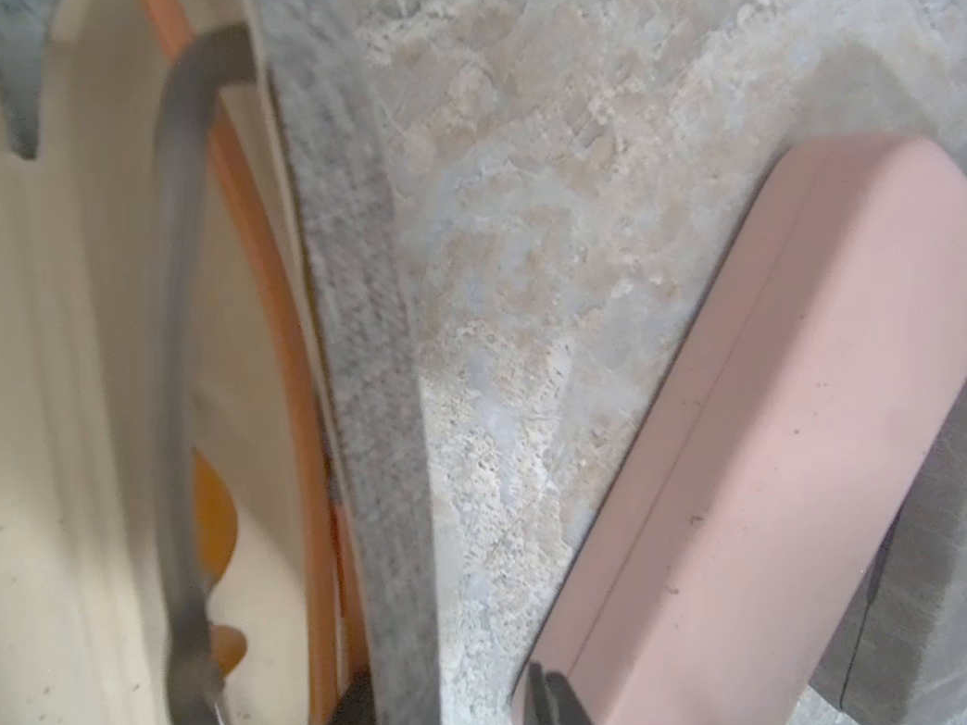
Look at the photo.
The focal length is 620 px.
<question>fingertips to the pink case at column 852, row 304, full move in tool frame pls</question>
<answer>right 0.079 m, then up 0.038 m, then forward 0.052 m</answer>
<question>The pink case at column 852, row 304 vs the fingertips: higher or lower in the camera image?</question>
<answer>higher</answer>
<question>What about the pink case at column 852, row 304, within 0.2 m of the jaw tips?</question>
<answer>yes</answer>
